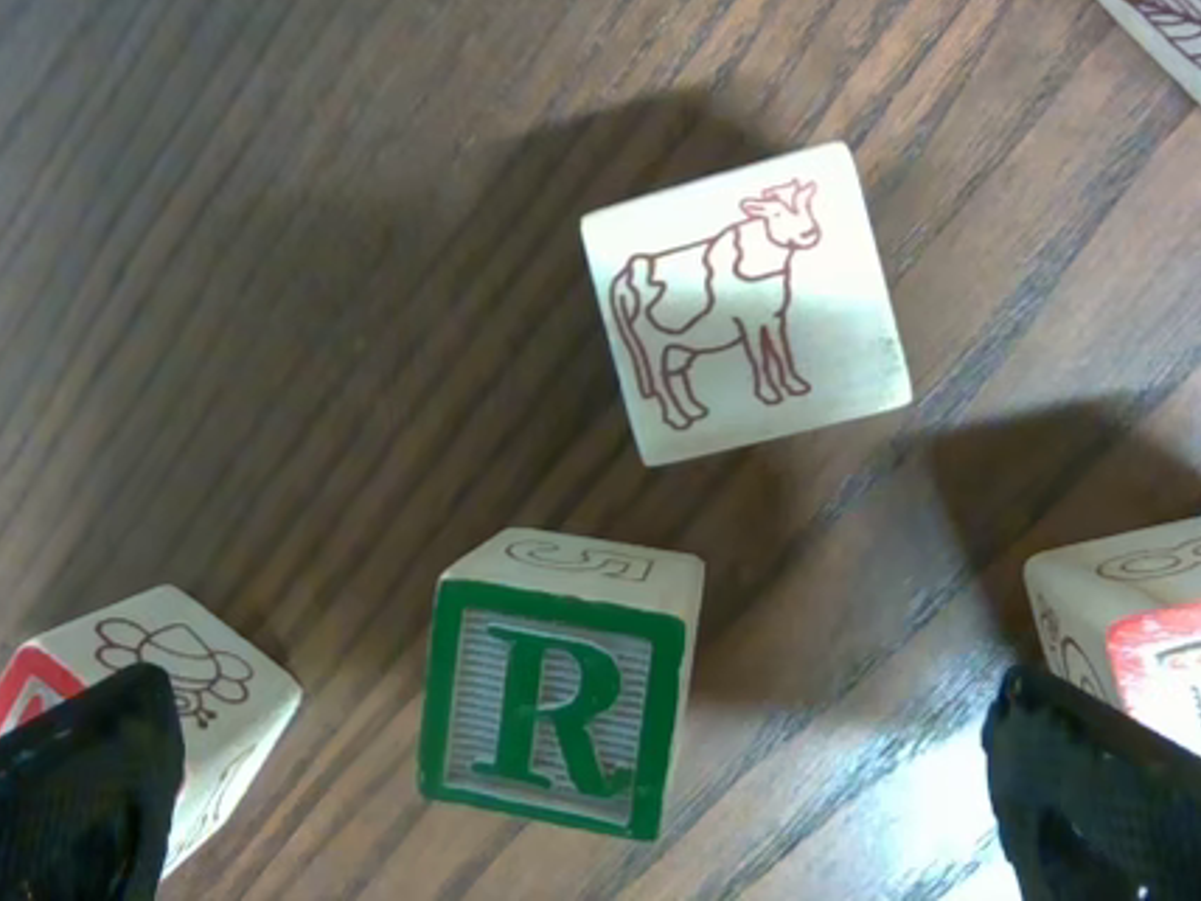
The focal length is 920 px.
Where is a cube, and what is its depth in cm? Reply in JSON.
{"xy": [562, 635], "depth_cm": 10.4}
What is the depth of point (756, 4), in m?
0.13
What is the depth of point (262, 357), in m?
0.14
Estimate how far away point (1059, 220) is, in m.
0.12
